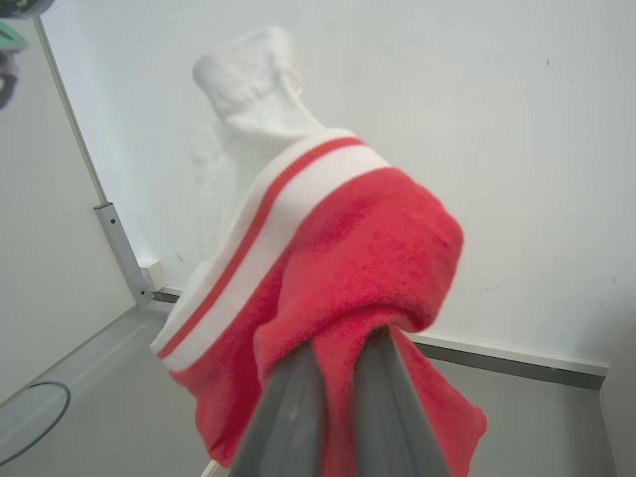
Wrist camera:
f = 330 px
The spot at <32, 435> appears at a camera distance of 27 inches.
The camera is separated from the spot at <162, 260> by 38 inches.
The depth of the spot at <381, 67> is 20 inches.
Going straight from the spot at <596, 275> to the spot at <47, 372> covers 44 inches.
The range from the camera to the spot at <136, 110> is 30 inches.
